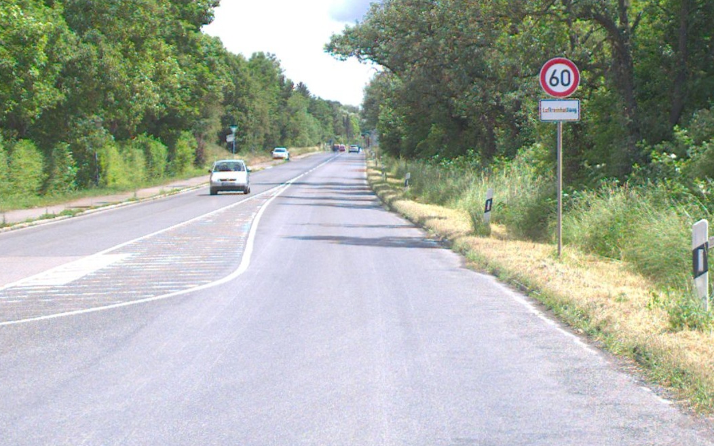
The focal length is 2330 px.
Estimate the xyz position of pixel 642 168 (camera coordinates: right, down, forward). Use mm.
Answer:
(5499, -1044, 44707)

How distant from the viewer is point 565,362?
59.5 ft

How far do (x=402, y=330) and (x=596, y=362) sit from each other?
11.1 ft

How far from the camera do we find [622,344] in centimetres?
1965

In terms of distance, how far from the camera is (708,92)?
148ft

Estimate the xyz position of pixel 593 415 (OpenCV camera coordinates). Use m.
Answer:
(1.46, 1.18, 14.30)

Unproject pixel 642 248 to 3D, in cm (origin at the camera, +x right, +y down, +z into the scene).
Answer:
(428, 37, 3483)

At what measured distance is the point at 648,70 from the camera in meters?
45.2

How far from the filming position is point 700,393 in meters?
15.4

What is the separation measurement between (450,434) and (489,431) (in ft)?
1.03

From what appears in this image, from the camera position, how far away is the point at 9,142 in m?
75.9

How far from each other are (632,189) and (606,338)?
24.2 m

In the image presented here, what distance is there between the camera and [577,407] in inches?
583

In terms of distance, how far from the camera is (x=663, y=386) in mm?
16426

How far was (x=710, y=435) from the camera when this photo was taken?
43.9 ft
